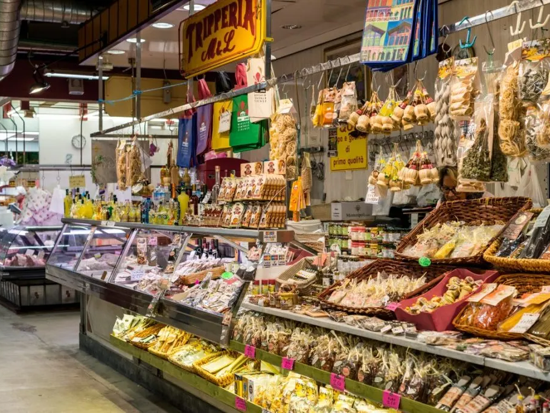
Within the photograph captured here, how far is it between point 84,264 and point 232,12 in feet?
12.3

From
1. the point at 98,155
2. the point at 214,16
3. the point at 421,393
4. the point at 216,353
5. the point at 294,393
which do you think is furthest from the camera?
the point at 98,155

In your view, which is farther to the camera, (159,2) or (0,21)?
(0,21)

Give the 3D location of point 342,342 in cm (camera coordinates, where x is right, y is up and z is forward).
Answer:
(34, -69, 344)

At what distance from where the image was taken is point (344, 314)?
345cm

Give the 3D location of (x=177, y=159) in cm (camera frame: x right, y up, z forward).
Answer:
(-91, 44, 636)

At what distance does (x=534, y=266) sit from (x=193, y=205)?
11.6 feet

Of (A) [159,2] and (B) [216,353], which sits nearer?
(B) [216,353]

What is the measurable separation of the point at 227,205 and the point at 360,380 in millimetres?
2206

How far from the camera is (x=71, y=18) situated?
10068 millimetres

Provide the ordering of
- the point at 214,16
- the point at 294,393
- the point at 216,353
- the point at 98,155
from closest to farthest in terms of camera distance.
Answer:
the point at 294,393
the point at 216,353
the point at 214,16
the point at 98,155

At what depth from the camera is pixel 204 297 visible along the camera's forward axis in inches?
197

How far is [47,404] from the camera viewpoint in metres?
5.79

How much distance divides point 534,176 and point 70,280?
5103 mm

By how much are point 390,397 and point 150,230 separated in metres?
4.08

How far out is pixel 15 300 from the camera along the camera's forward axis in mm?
10714

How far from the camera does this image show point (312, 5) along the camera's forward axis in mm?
7929

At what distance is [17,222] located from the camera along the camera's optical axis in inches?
492

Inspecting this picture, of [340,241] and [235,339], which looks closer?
[235,339]

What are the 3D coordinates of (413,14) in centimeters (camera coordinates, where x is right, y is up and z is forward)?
(70, 97, 342)

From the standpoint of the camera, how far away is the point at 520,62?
2907mm

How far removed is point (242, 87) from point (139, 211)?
2.39m

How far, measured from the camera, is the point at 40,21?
11133 millimetres
